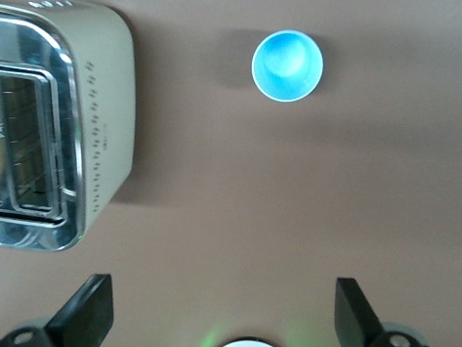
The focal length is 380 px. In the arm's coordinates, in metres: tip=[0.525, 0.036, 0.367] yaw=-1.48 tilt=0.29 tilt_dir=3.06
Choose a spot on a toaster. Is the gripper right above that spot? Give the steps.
Toaster: pixel (48, 63)
Spot straight below the gripper: (254, 100)
Offset right in the picture ≈ -0.170 m
Offset up in the picture ≈ 0.077 m
Picture right, in the arm's axes = (cos(yaw), sin(yaw)) = (cos(-1.48), sin(-1.48)) = (0.091, -0.996)
Picture up, in the arm's axes = (-sin(yaw), cos(yaw)) = (0.996, 0.091)
Move = offset right · picture right + offset up · picture up = -0.170 · (0.091, -0.996) + 0.077 · (0.996, 0.091) = (0.061, 0.176) m
Target = tip + move = (0.525, 0.036) + (0.061, 0.176) = (0.586, 0.212) m
Distance to move = √(0.061² + 0.176²) = 0.186 m
Lined up (within 0.02 m)? 0.186 ≥ 0.02, so no
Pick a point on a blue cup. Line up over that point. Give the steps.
Blue cup: pixel (287, 63)
Spot straight below the gripper: (254, 100)
Offset right in the picture ≈ 0.044 m
Offset up in the picture ≈ 0.053 m
Picture right, in the arm's axes = (cos(yaw), sin(yaw)) = (cos(-1.48), sin(-1.48)) = (0.091, -0.996)
Picture up, in the arm's axes = (-sin(yaw), cos(yaw)) = (0.996, 0.091)
Move = offset right · picture right + offset up · picture up = 0.044 · (0.091, -0.996) + 0.053 · (0.996, 0.091) = (0.057, -0.039) m
Target = tip + move = (0.525, 0.036) + (0.057, -0.039) = (0.582, -0.003) m
Distance to move = √(0.057² + (-0.039)²) = 0.069 m
Lined up already (within 0.02 m)? 0.069 ≥ 0.02, so no
